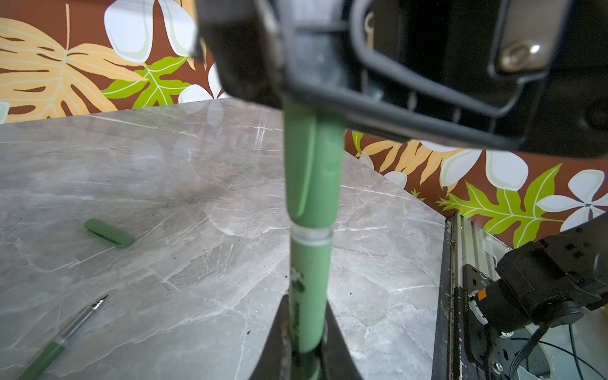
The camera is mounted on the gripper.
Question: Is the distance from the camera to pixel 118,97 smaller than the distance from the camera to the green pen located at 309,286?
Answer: no

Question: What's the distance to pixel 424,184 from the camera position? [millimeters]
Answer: It's 638 mm away.

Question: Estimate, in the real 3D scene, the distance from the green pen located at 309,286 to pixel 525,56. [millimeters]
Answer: Roughly 80 mm.

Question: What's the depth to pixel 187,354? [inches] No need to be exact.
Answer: Somewhere near 9 in.

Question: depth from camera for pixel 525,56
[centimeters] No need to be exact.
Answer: 5 cm, roughly.

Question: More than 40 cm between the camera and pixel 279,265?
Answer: no

